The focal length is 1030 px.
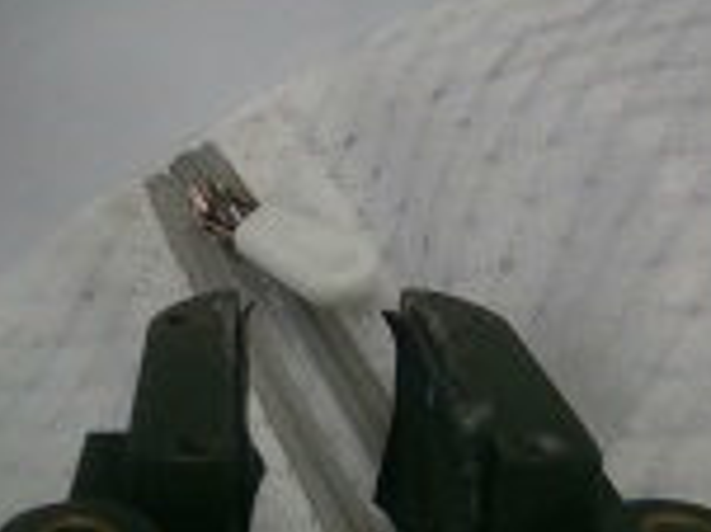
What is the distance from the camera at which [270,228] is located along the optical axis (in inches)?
5.28

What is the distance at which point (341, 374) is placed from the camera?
4.55 inches

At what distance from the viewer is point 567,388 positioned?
0.390 feet

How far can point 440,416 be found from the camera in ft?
0.27

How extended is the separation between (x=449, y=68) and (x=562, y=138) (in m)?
0.02

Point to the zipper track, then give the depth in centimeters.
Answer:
[341,421], 11.0 centimeters

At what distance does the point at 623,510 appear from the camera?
7.4 cm

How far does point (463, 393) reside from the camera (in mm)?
81

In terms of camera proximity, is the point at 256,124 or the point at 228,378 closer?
the point at 228,378

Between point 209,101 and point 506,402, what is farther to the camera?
point 209,101

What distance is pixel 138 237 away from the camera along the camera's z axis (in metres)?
0.14

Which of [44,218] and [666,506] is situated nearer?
[666,506]

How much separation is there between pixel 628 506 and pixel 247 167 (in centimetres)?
8.5

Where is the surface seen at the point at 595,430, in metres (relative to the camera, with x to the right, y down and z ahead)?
(0.026, 0.019, 0.116)

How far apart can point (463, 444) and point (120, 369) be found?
68mm

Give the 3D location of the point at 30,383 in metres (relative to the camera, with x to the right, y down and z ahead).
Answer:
(-0.044, 0.016, 0.134)

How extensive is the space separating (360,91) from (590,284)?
44 millimetres

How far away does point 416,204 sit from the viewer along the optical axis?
0.14m
